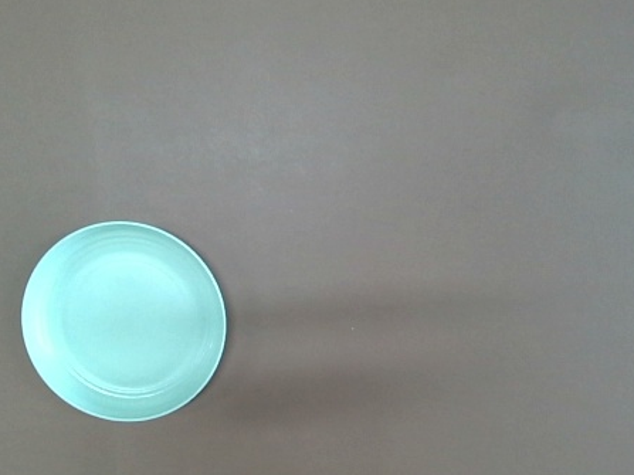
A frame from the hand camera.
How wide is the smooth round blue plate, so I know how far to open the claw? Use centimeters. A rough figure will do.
approximately 20 cm
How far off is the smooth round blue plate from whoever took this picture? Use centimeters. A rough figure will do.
approximately 55 cm
